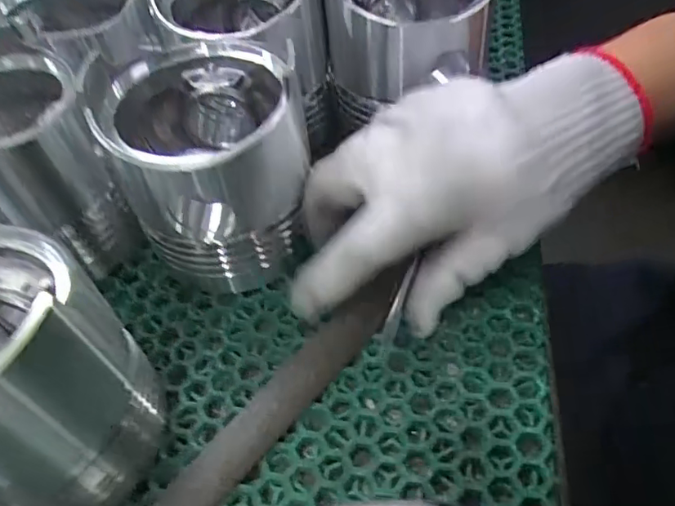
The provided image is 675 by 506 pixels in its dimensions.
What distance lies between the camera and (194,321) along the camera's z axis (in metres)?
0.262

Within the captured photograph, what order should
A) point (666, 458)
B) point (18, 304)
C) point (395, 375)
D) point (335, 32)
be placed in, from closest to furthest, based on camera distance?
point (18, 304), point (395, 375), point (335, 32), point (666, 458)

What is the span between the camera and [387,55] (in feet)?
0.888

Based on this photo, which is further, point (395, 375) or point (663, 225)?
point (663, 225)

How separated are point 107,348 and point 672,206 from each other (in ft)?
1.259

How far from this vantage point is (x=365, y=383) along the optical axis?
0.237 m

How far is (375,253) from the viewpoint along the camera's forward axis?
0.229 metres

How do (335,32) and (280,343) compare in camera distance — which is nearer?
(280,343)

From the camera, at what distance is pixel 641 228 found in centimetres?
41.8

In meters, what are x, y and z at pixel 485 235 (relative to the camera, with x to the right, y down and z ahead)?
(0.060, -0.007, 0.231)

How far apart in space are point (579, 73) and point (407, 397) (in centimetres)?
16.4

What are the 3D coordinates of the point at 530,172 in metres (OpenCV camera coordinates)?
(0.076, -0.032, 0.224)

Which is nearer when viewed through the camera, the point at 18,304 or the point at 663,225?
the point at 18,304

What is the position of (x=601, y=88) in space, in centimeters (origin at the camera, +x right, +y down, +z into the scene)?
(12.1, -7.5, 26.1)

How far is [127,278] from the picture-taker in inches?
11.13

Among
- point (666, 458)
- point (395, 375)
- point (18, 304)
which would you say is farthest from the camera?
point (666, 458)

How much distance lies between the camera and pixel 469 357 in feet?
0.792

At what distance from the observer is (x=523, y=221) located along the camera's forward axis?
0.754 feet

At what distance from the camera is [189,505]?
20.6cm

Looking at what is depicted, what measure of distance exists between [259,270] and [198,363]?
0.052 meters

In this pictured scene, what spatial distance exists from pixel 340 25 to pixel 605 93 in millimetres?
127

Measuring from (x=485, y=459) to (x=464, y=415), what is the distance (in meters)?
0.019

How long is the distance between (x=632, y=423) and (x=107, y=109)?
34.4 cm
